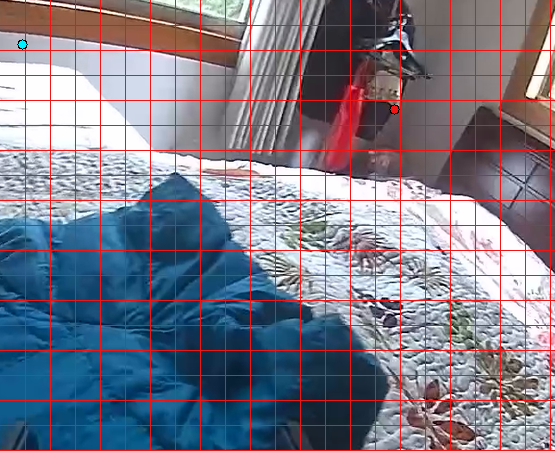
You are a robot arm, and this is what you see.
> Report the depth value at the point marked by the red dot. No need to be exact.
~2.8 metres
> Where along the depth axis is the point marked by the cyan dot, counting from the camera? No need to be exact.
~1.8 metres
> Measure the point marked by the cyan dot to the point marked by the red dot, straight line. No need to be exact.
~1.9 metres
